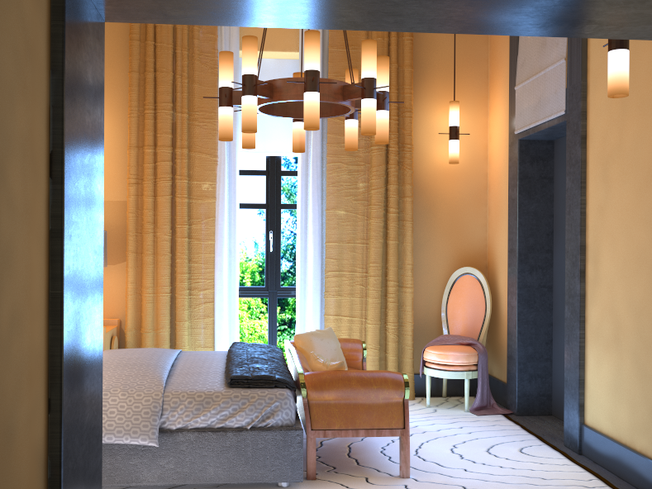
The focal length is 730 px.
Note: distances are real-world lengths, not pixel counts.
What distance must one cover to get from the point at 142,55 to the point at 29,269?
181 inches

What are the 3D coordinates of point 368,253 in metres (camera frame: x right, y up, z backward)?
(0.37, -0.07, -6.28)

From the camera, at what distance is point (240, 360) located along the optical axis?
4465 mm

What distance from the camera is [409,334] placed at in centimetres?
627

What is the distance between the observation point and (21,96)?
1.77 meters

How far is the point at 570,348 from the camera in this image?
4806 mm

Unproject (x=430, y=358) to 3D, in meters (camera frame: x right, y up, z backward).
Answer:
(0.84, -0.91, -5.90)

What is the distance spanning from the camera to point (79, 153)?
2230 mm

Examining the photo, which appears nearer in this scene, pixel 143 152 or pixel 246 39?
pixel 246 39

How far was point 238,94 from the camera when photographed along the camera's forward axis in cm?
442

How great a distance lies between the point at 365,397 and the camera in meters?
4.07

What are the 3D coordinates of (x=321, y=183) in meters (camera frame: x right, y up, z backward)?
(-0.04, 0.52, -6.26)

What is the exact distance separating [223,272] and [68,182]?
4071mm

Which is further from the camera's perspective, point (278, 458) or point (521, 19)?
point (278, 458)

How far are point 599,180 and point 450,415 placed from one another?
7.18 feet

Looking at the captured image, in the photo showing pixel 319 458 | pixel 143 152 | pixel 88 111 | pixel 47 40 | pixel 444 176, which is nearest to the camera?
pixel 47 40

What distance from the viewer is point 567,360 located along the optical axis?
191 inches

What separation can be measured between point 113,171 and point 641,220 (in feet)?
13.7

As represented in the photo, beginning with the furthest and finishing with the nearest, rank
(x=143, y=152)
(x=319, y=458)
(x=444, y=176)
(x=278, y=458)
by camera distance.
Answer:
(x=444, y=176) → (x=143, y=152) → (x=319, y=458) → (x=278, y=458)

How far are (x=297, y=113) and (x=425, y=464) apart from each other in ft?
7.65

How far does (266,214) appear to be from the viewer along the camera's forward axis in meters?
6.59

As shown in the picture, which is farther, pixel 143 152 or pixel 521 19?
pixel 143 152

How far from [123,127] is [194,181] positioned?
0.79 m
